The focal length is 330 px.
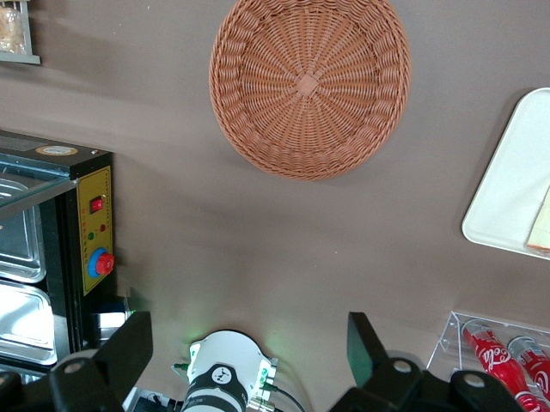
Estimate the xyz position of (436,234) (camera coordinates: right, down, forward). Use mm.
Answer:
(292, 44, 607)

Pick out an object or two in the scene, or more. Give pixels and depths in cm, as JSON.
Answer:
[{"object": "tray", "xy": [507, 197], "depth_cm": 56.5}]

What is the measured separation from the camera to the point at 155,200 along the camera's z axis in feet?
2.134

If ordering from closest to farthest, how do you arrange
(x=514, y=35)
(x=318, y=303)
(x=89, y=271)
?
(x=514, y=35) → (x=89, y=271) → (x=318, y=303)

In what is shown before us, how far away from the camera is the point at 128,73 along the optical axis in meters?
0.568

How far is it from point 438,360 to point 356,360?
0.707 meters

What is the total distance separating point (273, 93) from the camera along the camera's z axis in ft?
1.775

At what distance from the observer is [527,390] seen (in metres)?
0.546

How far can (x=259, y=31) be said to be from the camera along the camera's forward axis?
0.511 m

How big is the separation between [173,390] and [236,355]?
0.293 meters

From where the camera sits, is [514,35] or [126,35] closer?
[514,35]

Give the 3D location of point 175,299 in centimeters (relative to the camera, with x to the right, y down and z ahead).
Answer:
(-22.5, 19.8, 73.6)

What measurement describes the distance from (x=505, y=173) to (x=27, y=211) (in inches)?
32.14

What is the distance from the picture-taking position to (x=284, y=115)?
55.1cm

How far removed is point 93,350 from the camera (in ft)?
2.293

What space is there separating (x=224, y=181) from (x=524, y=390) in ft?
2.016

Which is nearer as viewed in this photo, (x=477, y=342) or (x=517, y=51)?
(x=517, y=51)

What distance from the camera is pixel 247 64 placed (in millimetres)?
531
